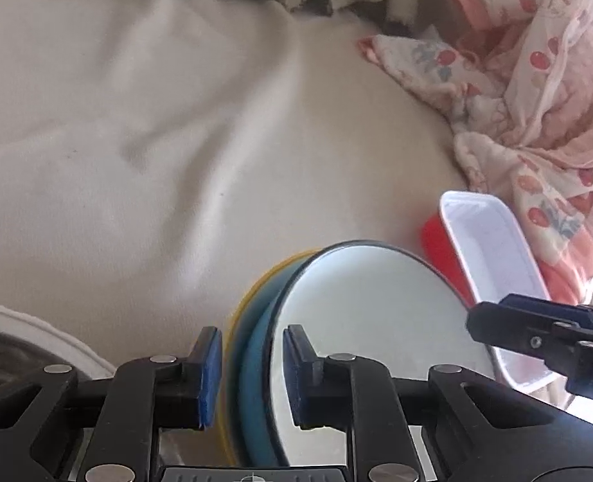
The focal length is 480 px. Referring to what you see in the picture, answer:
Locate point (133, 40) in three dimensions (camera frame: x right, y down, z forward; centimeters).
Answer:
(-13.0, -16.3, 35.1)

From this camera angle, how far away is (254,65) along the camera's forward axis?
0.401m

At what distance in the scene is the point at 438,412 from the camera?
86 mm

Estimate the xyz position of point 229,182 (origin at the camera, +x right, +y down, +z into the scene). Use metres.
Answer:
(-0.044, -0.039, 0.315)

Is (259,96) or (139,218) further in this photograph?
(259,96)

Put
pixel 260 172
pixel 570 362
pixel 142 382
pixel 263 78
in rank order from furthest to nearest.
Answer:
pixel 263 78, pixel 260 172, pixel 570 362, pixel 142 382

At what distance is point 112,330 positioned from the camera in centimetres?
22.7

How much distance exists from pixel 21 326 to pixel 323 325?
0.113 m

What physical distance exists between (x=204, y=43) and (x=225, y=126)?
0.389ft

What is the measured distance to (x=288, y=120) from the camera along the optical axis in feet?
1.264

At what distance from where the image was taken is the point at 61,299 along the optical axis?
8.69 inches

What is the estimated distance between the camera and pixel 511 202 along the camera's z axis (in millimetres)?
456

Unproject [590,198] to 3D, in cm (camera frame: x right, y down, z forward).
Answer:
(35.8, -4.6, 50.5)

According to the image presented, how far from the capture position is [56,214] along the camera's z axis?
9.62 inches

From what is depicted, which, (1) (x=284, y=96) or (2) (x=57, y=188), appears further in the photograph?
(1) (x=284, y=96)

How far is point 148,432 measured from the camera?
2.82 inches

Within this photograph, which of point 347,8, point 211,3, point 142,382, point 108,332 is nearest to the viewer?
point 142,382

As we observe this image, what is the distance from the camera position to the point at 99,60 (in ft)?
1.066

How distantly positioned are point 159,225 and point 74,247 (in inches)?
2.08

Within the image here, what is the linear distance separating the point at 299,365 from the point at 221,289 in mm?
171

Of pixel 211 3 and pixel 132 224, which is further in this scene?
pixel 211 3

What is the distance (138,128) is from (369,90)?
0.914 ft

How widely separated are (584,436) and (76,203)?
262 millimetres
